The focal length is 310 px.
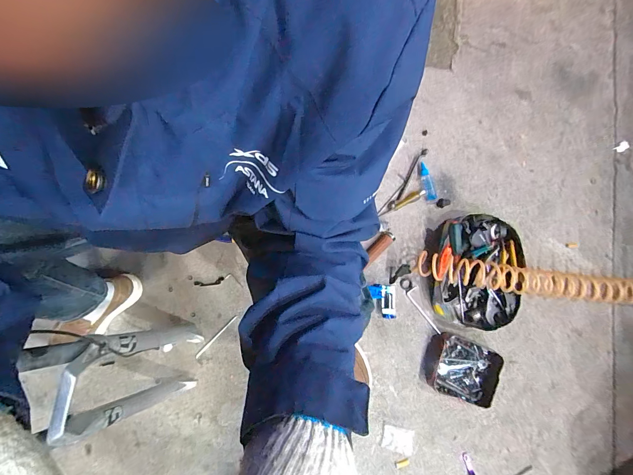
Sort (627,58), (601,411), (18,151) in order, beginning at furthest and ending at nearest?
(627,58) > (601,411) > (18,151)

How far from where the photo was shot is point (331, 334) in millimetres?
233

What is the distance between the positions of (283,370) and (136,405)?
72.2 centimetres

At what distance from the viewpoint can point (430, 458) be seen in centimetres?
80.7

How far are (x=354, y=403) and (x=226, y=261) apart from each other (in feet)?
2.607

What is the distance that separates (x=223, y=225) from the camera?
46.8 cm

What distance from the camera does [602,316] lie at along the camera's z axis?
0.841 metres

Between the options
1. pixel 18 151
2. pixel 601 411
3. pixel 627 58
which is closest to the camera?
pixel 18 151

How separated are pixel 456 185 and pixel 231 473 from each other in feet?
3.346

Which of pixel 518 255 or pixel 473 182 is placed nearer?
pixel 518 255

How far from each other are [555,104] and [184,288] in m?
1.265

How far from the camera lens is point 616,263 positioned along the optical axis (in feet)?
2.832

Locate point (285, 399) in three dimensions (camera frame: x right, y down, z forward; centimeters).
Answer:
(-1.8, 9.6, 18.5)

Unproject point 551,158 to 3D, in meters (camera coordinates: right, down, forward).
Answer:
(0.741, -0.250, 0.984)

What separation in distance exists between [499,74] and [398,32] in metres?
1.068

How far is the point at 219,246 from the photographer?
3.063 feet

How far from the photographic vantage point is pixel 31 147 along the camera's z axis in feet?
0.698

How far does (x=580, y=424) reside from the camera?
78.7cm

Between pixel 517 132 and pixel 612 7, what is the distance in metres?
0.568

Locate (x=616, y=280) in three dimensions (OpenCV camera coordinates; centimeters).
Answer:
(76.8, 11.1, 79.8)

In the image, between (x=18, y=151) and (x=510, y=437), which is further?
(x=510, y=437)

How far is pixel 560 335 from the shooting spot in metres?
0.845

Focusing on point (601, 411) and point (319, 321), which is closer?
point (319, 321)
